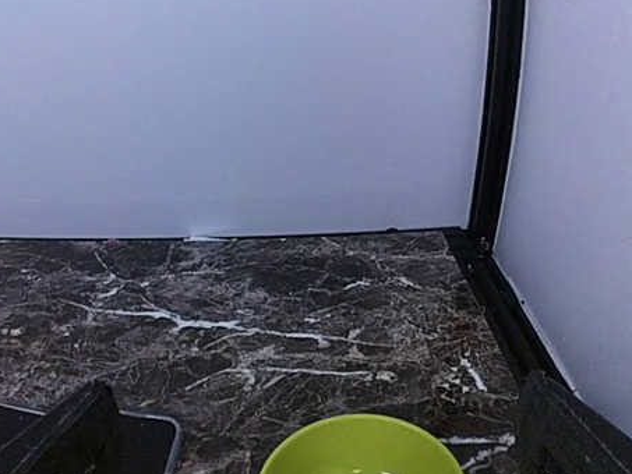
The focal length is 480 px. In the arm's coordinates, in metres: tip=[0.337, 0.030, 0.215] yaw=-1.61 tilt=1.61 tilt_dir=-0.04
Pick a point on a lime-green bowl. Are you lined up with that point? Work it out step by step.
Lime-green bowl: pixel (350, 459)
Going straight down, the gripper lands: below the image
Offset right in the image: about 0.020 m
Offset up in the image: about 0.104 m
Image right, in the arm's axes = (cos(yaw), sin(yaw)) = (cos(-1.61), sin(-1.61)) = (-0.039, -0.999)
Image up, in the arm's axes = (-sin(yaw), cos(yaw)) = (0.999, -0.039)
Move = offset right * image right + offset up * image up = 0.020 * (-0.039, -0.999) + 0.104 * (0.999, -0.039) = (0.103, -0.024) m
Goal = tip + move = (0.337, 0.030) + (0.103, -0.024) = (0.440, 0.006) m
Distance to move = sqrt(0.103^2 + (-0.024)^2) = 0.106 m
Lined up (within 0.02 m)? 0.106 >= 0.02, so no
